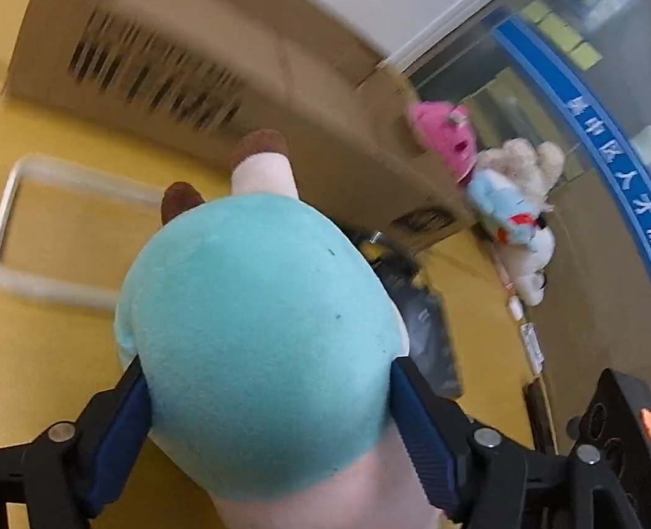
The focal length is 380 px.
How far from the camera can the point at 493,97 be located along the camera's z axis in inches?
37.96

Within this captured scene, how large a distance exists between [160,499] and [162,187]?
17.9cm

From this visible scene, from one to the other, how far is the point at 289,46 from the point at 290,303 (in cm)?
49.5

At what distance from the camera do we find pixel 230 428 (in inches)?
3.43

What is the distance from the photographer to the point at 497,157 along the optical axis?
0.76 meters

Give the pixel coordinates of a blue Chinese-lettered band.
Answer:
(643, 224)

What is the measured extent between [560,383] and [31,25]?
1.01m

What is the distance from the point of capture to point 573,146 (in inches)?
30.76

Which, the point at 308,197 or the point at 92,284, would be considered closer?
the point at 92,284

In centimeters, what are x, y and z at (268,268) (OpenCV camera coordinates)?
(-1.4, 0.1, 9.4)

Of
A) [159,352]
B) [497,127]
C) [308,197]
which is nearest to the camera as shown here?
[159,352]

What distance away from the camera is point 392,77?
0.55m

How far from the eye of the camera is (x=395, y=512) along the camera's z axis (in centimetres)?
9.5

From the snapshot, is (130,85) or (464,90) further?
(464,90)

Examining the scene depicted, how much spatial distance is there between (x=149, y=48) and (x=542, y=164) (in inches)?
33.52

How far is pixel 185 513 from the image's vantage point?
14.0 cm

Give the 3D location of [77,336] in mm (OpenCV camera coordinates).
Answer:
(-111, 34, 143)

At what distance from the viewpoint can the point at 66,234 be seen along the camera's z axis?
15.8 centimetres
